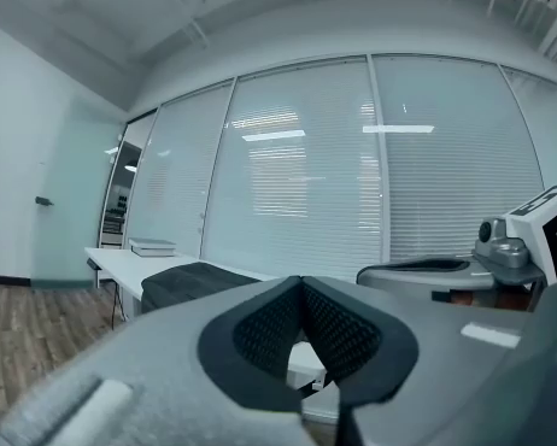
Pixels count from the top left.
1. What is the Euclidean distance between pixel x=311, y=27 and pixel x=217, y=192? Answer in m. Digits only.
1.760
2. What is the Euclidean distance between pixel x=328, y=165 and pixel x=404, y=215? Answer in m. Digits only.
0.492
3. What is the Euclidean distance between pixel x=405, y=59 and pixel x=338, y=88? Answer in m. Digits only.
0.597
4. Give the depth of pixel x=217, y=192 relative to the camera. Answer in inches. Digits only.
48.4
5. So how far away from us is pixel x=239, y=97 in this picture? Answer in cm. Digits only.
128.1
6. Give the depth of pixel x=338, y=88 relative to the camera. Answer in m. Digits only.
0.974
